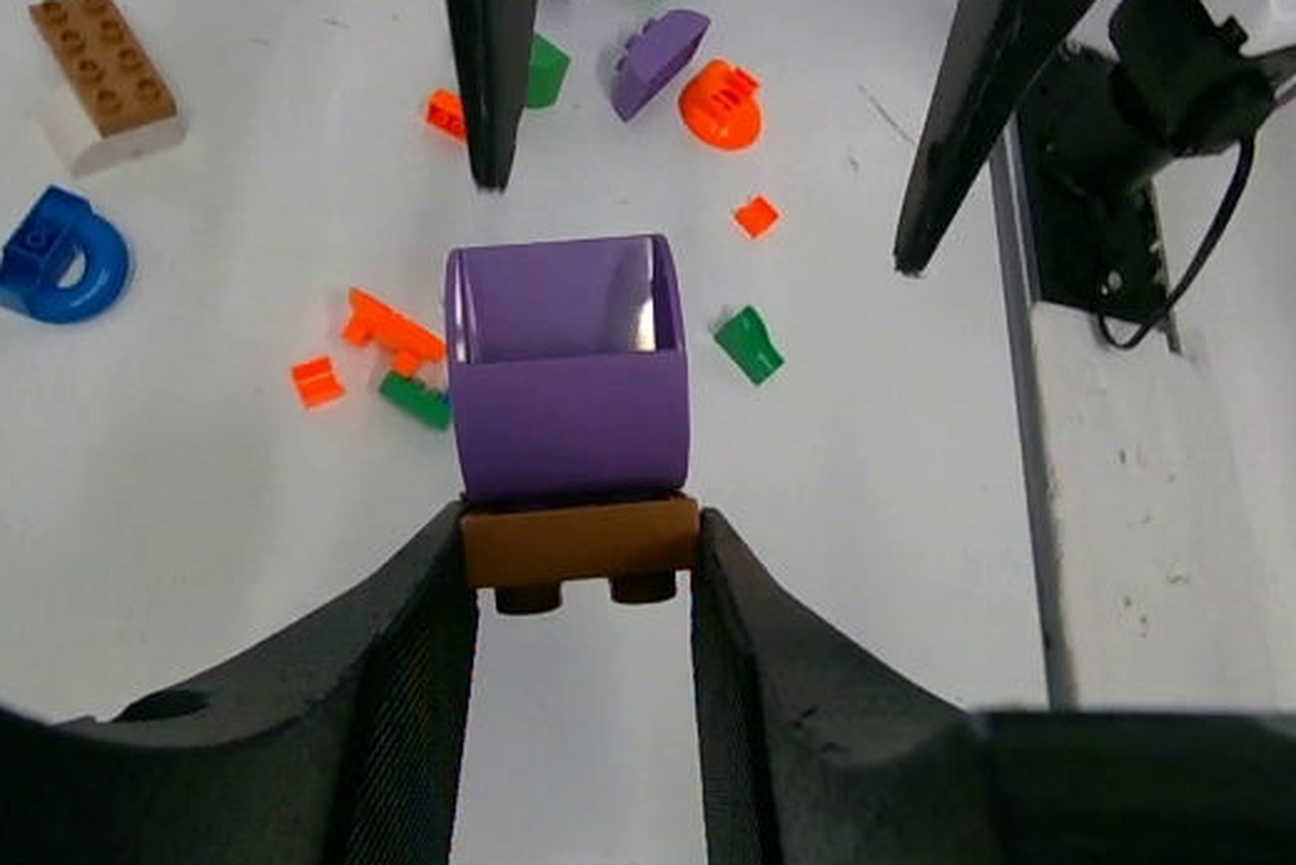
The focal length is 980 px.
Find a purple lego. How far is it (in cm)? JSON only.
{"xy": [564, 330], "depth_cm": 14.0}
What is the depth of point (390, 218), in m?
0.437
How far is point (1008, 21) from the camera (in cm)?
15.2
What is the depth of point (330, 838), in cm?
7.3
